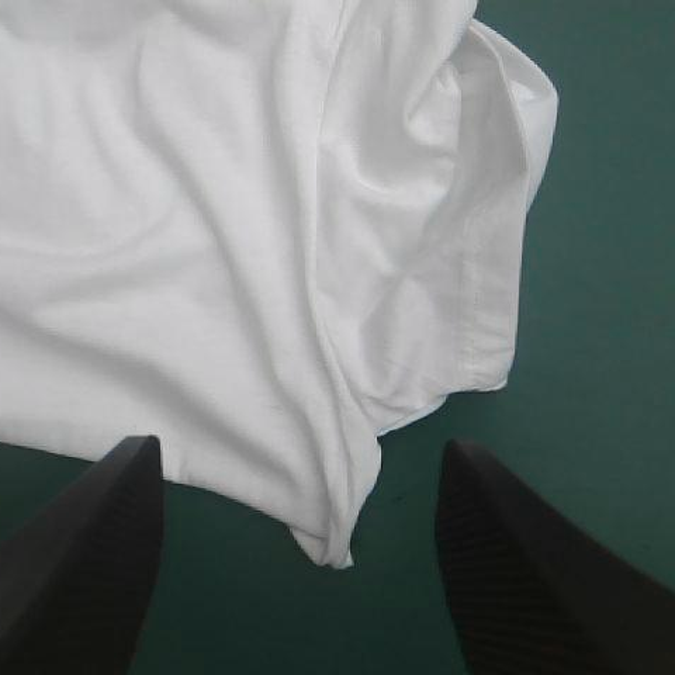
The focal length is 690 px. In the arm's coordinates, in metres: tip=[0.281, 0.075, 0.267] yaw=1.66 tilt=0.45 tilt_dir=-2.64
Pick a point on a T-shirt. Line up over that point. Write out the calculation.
T-shirt: at (220, 228)
Going straight down, the gripper lands at: (371, 403)
Error right in the picture ≈ -0.070 m
Error up in the picture ≈ 0.075 m
Picture right, in the arm's axes = (cos(yaw), sin(yaw)) = (cos(1.66), sin(1.66)) = (-0.089, 0.996)
Picture up, in the arm's axes = (-sin(yaw), cos(yaw)) = (-0.996, -0.089)
Move = error right × picture right + error up × picture up = -0.070 × (-0.089, 0.996) + 0.075 × (-0.996, -0.089) = (-0.068, -0.076) m
New position = tip + move = (0.281, 0.075) + (-0.068, -0.076) = (0.213, -0.001) m
Distance to move = √((-0.068)² + (-0.076)²) = 0.102 m
Lined up already (within 0.02 m)? 0.102 ≥ 0.02, so no
